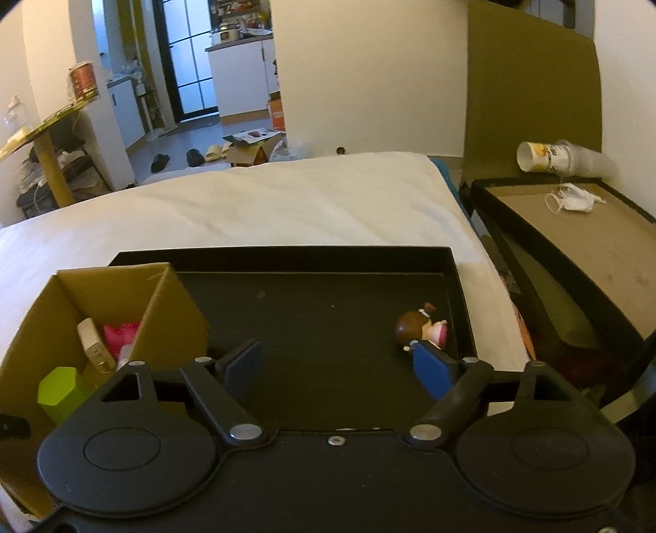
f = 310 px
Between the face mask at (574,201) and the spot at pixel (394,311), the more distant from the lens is the face mask at (574,201).
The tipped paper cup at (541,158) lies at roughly 445 mm from the camera.
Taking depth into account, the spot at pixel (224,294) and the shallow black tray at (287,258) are 73 mm apart.
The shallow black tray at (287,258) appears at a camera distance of 299 mm.
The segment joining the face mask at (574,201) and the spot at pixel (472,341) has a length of 403 mm.
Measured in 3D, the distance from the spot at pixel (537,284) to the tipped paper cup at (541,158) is 307 mm.
